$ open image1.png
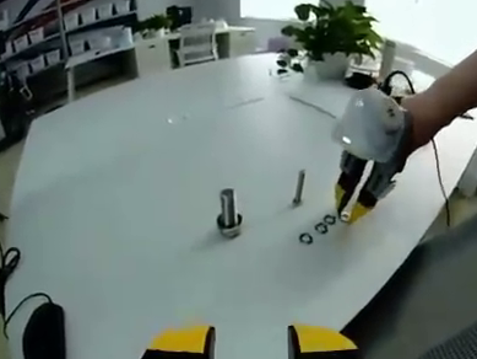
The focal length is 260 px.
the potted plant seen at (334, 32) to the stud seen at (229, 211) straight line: 0.918 m
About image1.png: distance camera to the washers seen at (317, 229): 0.361 m
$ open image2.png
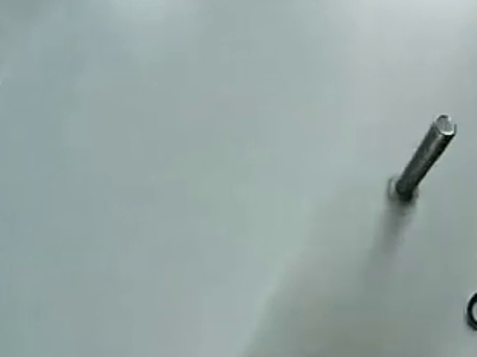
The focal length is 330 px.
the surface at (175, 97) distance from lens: 0.208 m
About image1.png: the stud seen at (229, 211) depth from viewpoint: 0.334 m
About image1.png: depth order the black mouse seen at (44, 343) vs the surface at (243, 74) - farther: the surface at (243, 74)
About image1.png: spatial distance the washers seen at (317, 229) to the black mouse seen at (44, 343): 0.402 m
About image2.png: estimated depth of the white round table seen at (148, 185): 0.182 m
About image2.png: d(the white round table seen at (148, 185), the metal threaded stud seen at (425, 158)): 0.143 m
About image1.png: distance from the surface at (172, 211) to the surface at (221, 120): 0.327 m
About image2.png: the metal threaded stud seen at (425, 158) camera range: 0.117 m
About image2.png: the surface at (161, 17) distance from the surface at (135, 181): 0.163 m
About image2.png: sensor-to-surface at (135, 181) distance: 0.185 m
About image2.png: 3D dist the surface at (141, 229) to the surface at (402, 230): 0.137 m
